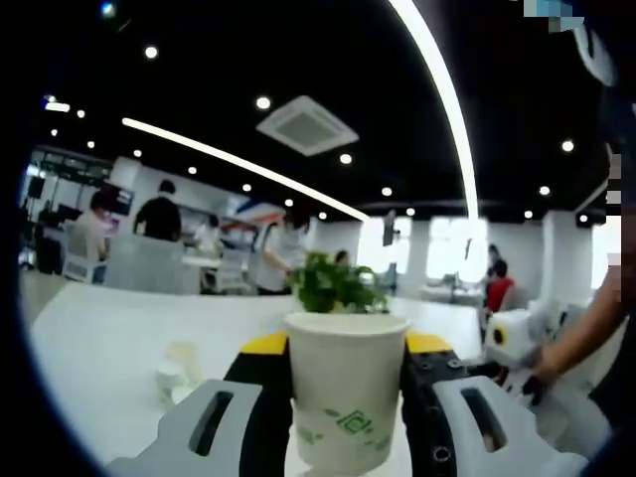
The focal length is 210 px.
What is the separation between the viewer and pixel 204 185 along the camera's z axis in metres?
4.26

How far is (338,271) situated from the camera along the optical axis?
75.8cm

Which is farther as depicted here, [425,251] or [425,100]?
[425,251]

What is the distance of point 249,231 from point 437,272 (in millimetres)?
4982

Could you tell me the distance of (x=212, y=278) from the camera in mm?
2348

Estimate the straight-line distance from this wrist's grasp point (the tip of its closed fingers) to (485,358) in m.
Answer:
0.24

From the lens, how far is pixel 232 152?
3257 mm

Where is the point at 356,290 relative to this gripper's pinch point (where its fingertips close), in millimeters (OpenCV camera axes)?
(62, 114, 619)

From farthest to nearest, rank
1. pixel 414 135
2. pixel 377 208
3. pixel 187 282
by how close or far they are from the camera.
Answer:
pixel 377 208
pixel 414 135
pixel 187 282

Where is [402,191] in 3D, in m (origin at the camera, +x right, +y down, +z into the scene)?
(1.431, -1.200, 4.539)

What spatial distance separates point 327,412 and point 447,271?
5469 millimetres

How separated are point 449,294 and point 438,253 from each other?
2.52m

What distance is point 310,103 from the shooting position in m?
1.75

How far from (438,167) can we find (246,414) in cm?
388.4

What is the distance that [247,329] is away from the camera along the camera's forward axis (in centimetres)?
64.5

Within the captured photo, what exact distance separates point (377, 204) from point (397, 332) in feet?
18.23

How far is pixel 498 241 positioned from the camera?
13.425 feet

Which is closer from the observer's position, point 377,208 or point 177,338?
point 177,338

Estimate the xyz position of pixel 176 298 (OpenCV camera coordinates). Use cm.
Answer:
(-75.1, 24.9, 73.7)

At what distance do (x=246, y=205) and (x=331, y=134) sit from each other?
3.84 metres

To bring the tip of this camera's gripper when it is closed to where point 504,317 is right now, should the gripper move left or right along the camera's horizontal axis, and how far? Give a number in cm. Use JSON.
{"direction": "right", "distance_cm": 20.0}

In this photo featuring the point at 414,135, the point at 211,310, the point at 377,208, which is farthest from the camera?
the point at 377,208

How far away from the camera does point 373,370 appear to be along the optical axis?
2.88 inches

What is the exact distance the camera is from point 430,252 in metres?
5.16

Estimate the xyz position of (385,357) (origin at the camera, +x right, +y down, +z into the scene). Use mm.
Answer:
(18, 45, 75)

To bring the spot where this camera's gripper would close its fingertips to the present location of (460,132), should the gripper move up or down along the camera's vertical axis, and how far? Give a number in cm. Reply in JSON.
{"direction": "up", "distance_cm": 126.6}

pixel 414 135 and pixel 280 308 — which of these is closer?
pixel 280 308
